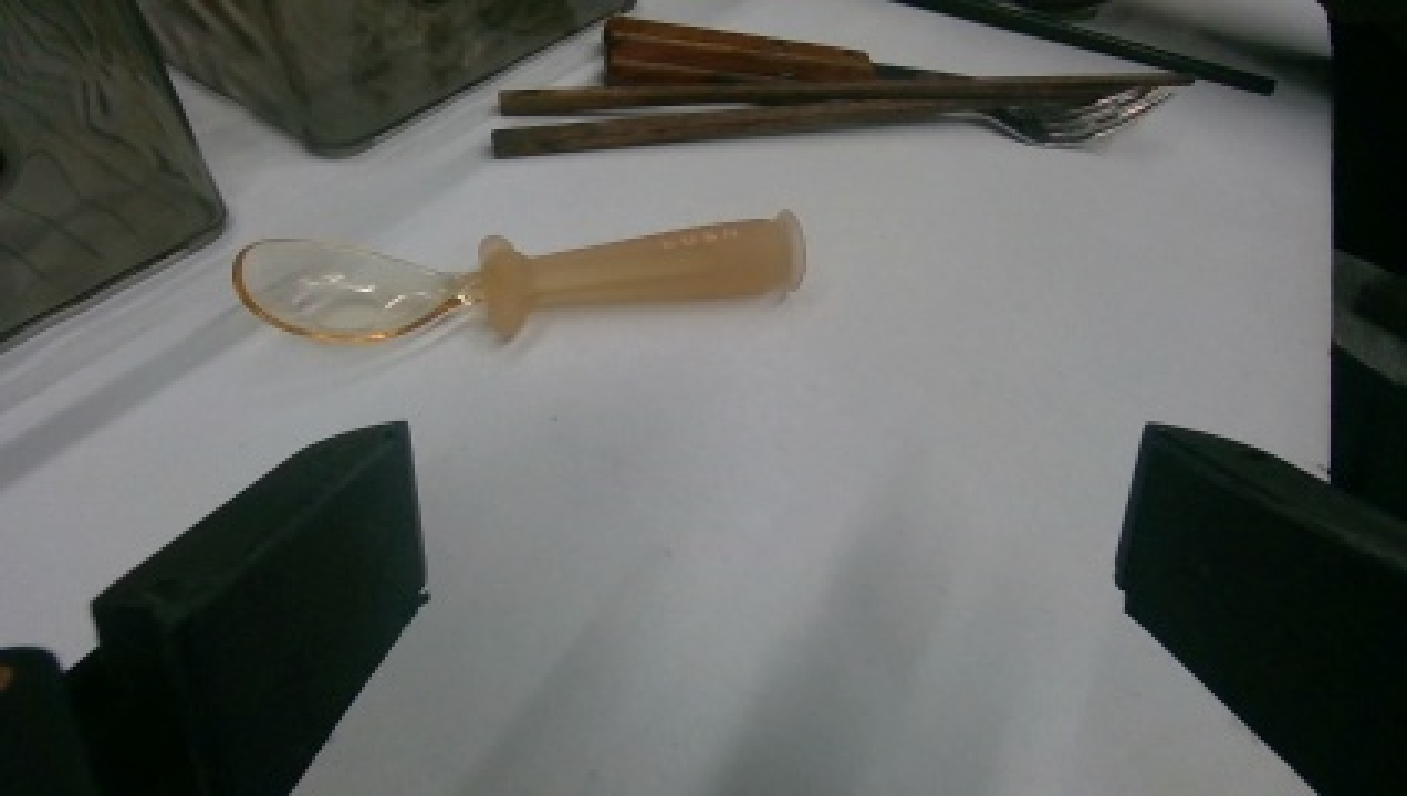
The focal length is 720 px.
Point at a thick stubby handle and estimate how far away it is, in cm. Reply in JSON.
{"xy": [741, 257], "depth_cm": 18.5}
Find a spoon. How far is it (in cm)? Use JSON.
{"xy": [330, 290], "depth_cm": 17.2}
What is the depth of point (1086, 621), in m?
0.150
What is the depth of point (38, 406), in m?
0.144
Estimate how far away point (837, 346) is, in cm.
18.8
